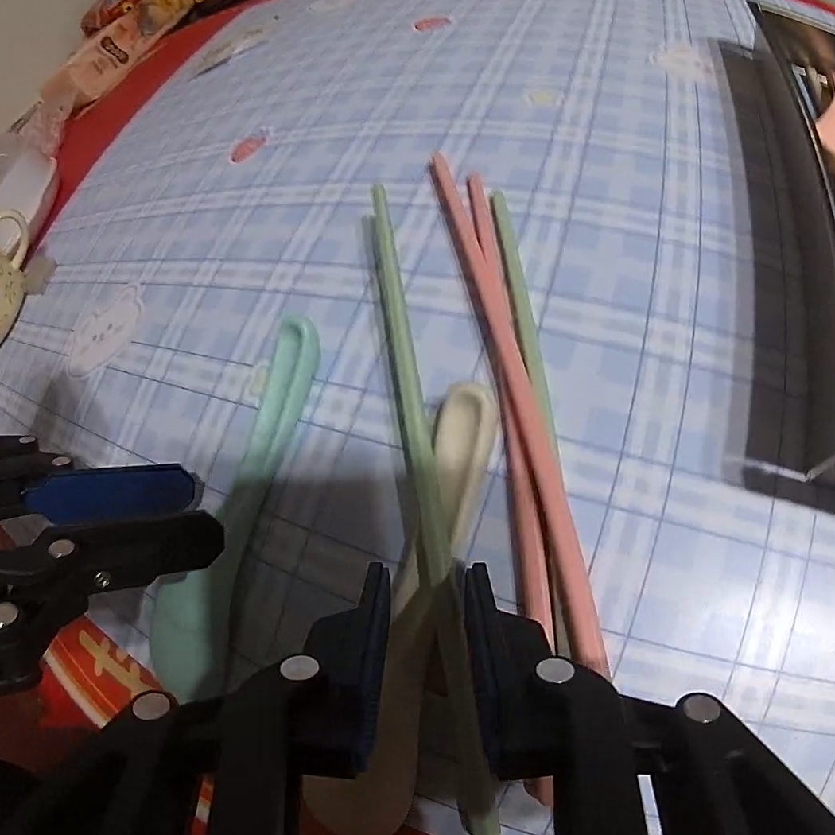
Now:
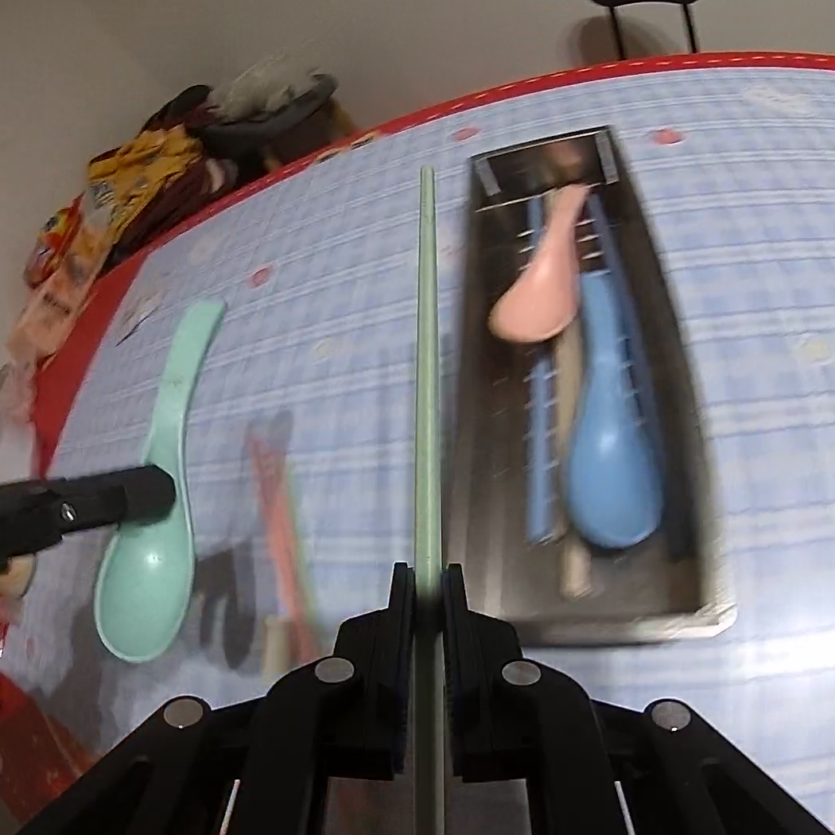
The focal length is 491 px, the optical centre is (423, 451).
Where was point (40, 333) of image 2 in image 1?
[87, 76]
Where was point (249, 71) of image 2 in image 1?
out of view
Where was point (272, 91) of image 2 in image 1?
out of view
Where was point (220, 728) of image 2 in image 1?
on the gripper
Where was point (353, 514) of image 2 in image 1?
[610, 280]
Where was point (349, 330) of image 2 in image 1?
[581, 89]
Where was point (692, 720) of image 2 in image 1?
on the gripper
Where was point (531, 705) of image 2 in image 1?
on the gripper
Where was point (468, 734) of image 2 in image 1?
on the gripper
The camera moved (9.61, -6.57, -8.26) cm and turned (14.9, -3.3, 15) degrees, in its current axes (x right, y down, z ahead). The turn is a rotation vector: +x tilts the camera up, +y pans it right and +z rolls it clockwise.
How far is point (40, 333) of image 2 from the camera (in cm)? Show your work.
Same point in image 1: (87, 76)
Lens distortion: too large to triangulate
Estimated depth ≈ 62.0 cm
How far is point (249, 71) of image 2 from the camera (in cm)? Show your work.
Same point in image 1: out of view, so can't triangulate
Estimated depth ≈ 78.5 cm
